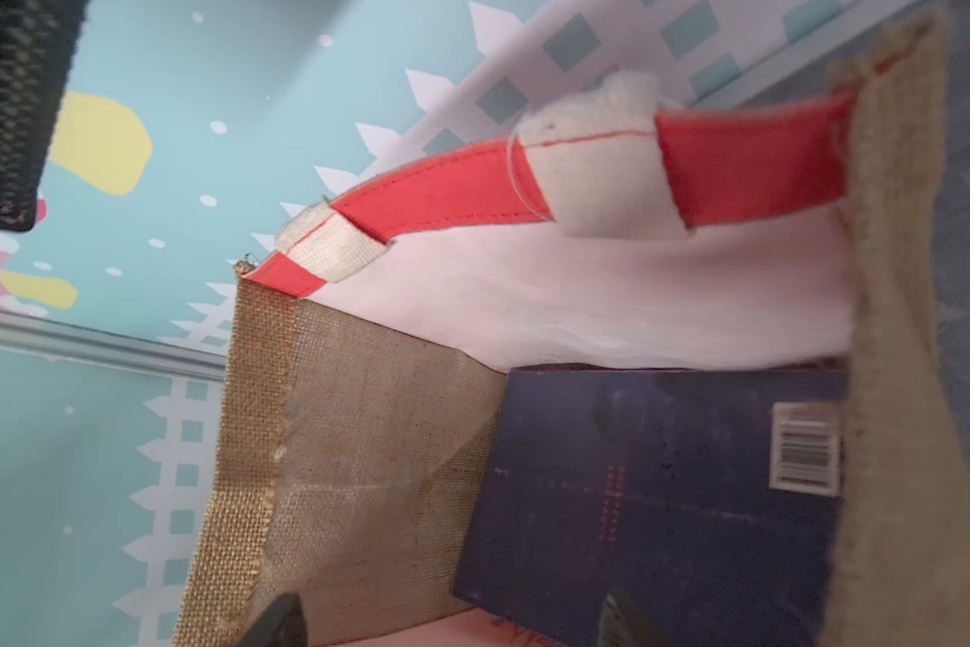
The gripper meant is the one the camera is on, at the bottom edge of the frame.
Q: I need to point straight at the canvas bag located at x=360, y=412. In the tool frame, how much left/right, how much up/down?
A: left 5.4 centimeters, down 5.5 centimeters
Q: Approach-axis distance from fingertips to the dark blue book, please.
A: ~14.8 centimeters
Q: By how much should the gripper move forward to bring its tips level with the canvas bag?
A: ~16.0 centimeters
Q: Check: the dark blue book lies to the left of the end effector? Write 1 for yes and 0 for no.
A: 0
